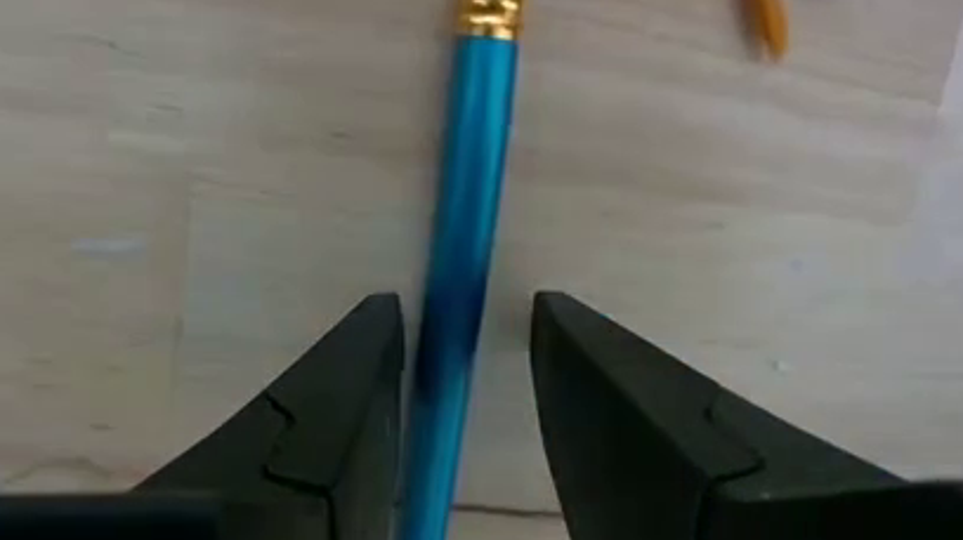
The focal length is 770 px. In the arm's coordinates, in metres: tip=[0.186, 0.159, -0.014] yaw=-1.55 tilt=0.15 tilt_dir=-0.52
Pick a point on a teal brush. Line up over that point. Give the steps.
Teal brush: pixel (468, 140)
Spot straight below the gripper: (481, 333)
Error right in the image ≈ -0.003 m
Error up in the image ≈ 0.028 m
Image right, in the arm's axes = (cos(yaw), sin(yaw)) = (cos(-1.55), sin(-1.55)) = (0.021, -1.000)
Image up, in the arm's axes = (-sin(yaw), cos(yaw)) = (1.000, 0.021)
Move = error right × image right + error up × image up = -0.003 × (0.021, -1.000) + 0.028 × (1.000, 0.021) = (0.028, 0.004) m
New position = tip + move = (0.186, 0.159) + (0.028, 0.004) = (0.214, 0.163) m
Distance to move = √(0.028² + 0.004²) = 0.028 m
Lined up already (within 0.02 m)? 0.028 ≥ 0.02, so no
